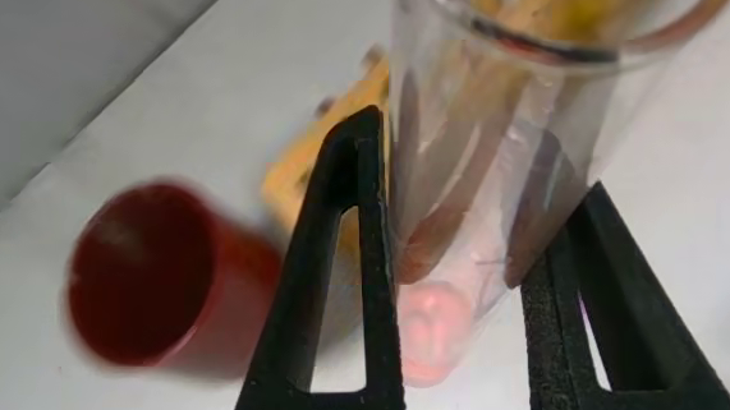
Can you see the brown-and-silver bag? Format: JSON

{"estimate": false}

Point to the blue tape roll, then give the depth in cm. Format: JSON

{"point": null, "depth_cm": null}

At what distance from the camera does the dark red cup appear, in cm? Format: JSON

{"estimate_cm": 39.8}

Would the spot at (256, 284) be more than 20 centimetres from the camera in this shot? Format: JSON

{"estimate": true}

How do the spot at (152, 55) and the spot at (178, 193) compare, which is closer to the camera? Format: JSON

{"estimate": "spot at (178, 193)"}

